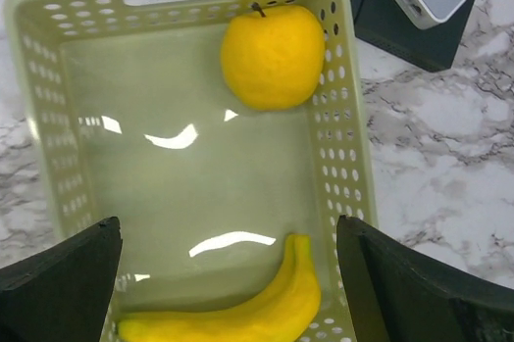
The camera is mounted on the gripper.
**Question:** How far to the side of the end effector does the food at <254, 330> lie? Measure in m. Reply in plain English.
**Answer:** The lateral shift required before the jaws line up with the food at <254, 330> is 0.013 metres to the right.

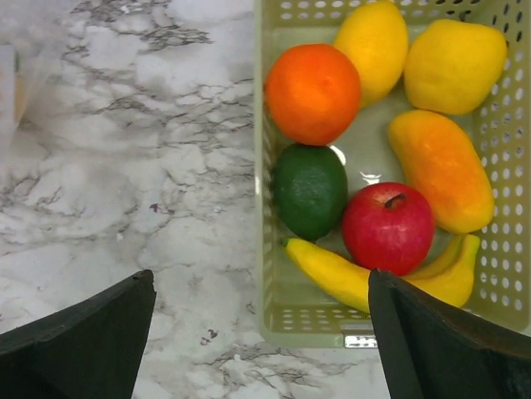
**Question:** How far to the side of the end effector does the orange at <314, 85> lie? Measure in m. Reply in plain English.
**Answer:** The lateral shift required before the jaws line up with the orange at <314, 85> is 0.033 metres to the right.

